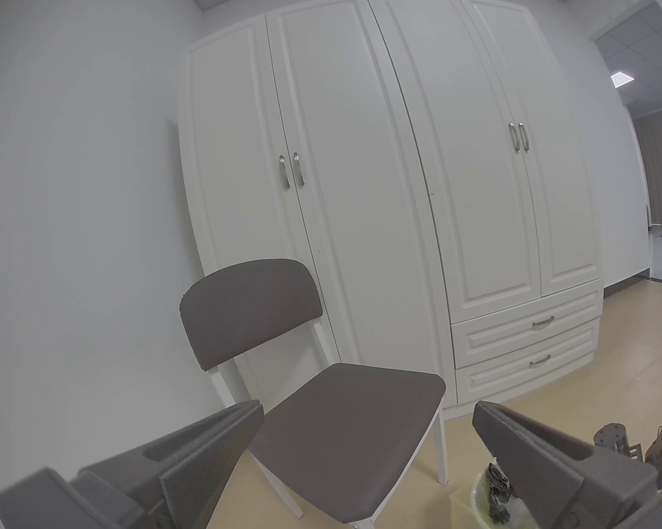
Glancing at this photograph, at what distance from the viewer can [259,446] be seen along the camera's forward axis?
1.329 ft

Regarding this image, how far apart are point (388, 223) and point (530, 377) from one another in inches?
34.93

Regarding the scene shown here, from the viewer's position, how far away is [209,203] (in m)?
0.764

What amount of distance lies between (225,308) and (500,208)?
0.874 m

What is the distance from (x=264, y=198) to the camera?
2.432ft

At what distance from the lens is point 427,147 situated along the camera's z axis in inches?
26.40

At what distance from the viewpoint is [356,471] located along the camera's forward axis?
0.945 ft

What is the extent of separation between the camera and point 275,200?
73.8 cm

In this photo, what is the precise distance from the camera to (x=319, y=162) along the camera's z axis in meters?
0.712

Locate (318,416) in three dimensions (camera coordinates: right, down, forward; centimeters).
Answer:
(-3.6, 33.6, 45.9)

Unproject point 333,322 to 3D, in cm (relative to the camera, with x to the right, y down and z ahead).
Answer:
(0.4, 19.1, 75.8)

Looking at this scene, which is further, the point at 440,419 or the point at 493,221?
the point at 493,221

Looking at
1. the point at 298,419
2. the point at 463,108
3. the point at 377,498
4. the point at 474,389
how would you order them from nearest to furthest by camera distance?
the point at 377,498 → the point at 298,419 → the point at 463,108 → the point at 474,389

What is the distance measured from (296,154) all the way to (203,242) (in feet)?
1.414

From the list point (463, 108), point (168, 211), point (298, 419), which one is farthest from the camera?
point (168, 211)

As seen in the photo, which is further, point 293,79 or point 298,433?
point 293,79

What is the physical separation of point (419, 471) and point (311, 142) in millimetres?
1150

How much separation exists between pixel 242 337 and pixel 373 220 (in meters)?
0.494

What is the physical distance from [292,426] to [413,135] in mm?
874

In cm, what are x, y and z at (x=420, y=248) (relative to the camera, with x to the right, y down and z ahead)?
(28.1, -5.4, 70.4)

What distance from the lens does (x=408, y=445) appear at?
0.313 meters

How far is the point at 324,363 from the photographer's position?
0.769 m

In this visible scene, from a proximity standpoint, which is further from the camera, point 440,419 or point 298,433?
point 440,419
